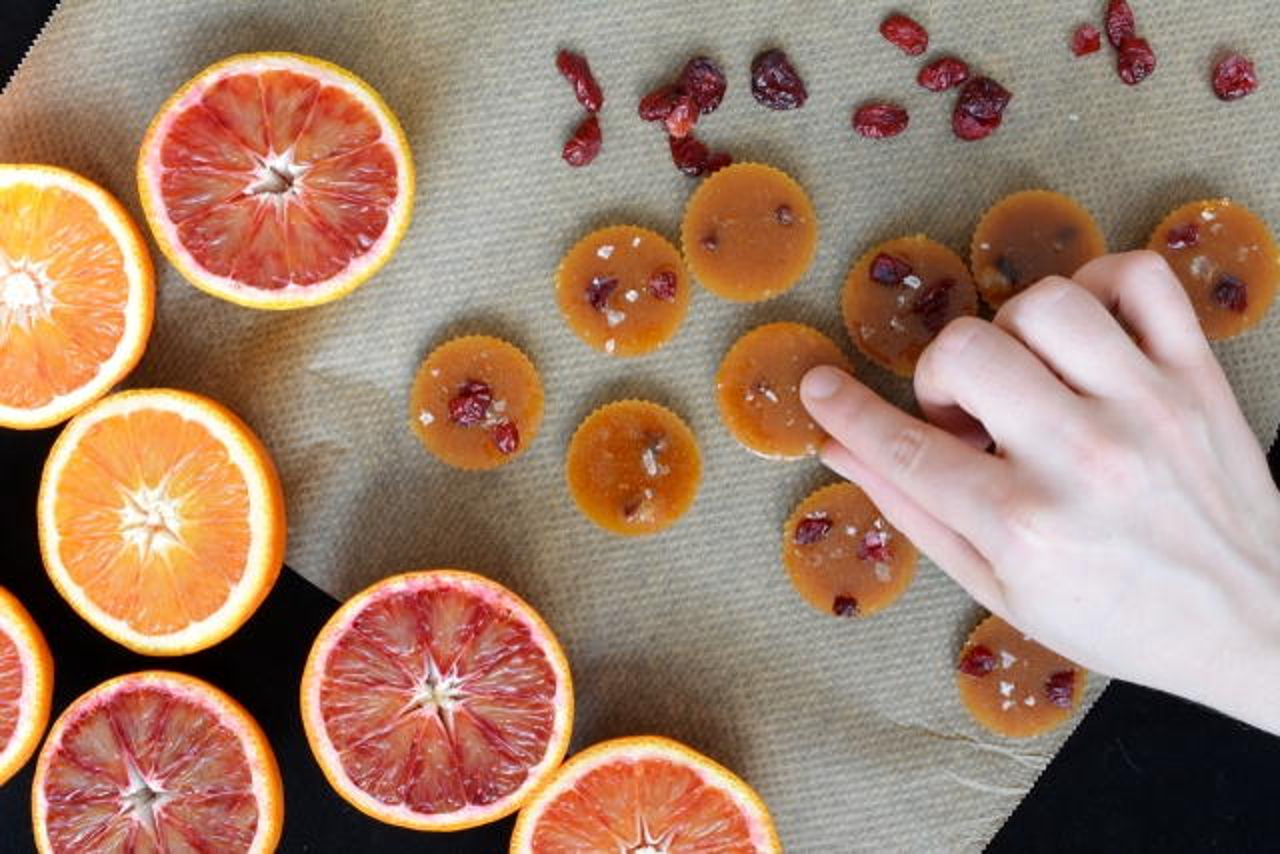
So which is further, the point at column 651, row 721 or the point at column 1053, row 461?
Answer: The point at column 651, row 721
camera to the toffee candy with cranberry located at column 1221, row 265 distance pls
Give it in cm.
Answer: 38.8 centimetres
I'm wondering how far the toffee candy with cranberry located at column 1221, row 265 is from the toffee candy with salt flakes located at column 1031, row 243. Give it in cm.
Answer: 5.2 centimetres
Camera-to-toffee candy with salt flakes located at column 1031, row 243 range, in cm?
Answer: 38.5 centimetres
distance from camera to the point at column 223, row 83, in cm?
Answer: 36.4 centimetres
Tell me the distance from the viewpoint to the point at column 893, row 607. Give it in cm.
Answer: 39.0 centimetres
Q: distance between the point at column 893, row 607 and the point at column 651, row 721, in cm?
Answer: 7.2 centimetres
